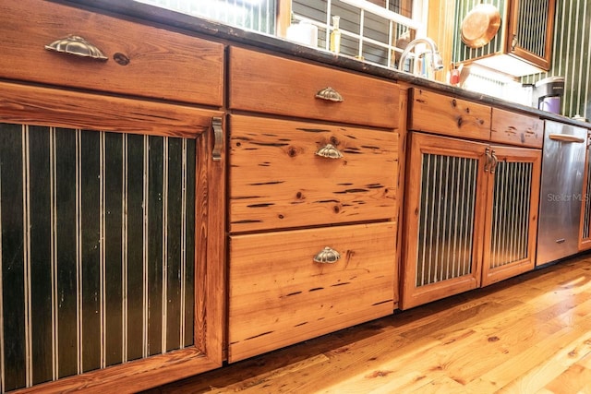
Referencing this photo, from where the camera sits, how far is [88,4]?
26.2 inches

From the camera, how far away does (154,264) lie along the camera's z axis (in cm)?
79

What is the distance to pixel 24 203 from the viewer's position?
0.65 metres

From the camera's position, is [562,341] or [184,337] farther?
[562,341]

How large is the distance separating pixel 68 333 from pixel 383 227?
0.86m

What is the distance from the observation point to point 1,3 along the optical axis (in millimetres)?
593

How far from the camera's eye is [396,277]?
1.24m

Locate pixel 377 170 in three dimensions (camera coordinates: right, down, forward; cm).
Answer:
(25, -8, 112)

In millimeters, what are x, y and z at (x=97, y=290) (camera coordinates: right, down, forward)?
(-395, 186, 725)

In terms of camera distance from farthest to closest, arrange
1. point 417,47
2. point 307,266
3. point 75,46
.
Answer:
1. point 417,47
2. point 307,266
3. point 75,46

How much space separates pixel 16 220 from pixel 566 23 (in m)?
3.33

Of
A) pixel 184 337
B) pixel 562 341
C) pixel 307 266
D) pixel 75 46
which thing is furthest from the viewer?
pixel 562 341

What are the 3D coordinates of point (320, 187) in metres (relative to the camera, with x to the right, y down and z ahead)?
(0.07, -0.03, 1.00)

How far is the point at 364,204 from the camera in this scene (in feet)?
3.62

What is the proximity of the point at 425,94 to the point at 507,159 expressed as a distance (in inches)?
24.5

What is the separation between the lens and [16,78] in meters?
0.62

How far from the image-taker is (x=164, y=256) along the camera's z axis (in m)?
0.80

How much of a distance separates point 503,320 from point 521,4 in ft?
6.49

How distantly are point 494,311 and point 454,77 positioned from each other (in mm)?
1311

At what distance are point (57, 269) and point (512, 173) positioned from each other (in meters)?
1.73

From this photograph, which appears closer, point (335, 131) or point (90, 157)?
point (90, 157)

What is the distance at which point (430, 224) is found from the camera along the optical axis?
1.31 meters

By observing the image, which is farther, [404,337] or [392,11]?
[392,11]
